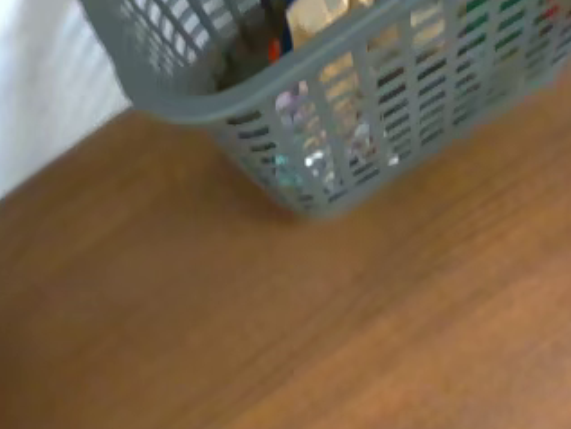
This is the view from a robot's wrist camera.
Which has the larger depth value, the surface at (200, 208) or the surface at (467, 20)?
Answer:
The surface at (200, 208).
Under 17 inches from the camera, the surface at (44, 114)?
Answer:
No.
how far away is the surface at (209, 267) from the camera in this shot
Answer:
24.9 inches.
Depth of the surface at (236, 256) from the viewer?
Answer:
24.8 inches.
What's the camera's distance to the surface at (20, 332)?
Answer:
26.4 inches.
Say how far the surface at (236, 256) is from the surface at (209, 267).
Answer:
1.3 inches.
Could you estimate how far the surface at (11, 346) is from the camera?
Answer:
26.2 inches.
